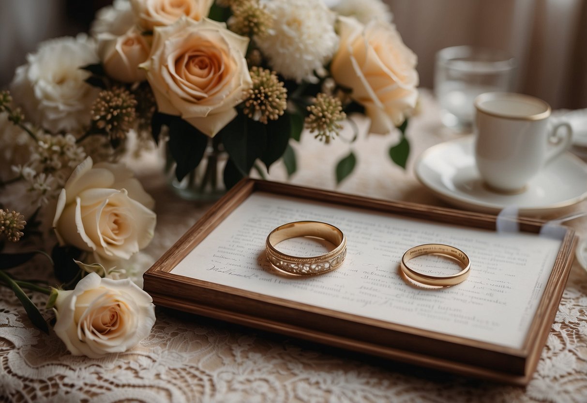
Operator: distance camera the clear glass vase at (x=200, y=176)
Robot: 50.5 cm
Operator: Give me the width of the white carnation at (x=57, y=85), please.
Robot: 5.3 cm
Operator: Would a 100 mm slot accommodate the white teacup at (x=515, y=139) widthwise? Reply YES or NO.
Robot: YES
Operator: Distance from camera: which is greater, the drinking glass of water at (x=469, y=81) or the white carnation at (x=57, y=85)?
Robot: the drinking glass of water
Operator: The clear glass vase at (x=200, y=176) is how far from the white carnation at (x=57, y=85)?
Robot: 9.8 cm
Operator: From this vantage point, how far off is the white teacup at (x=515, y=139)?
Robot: 46.5 cm
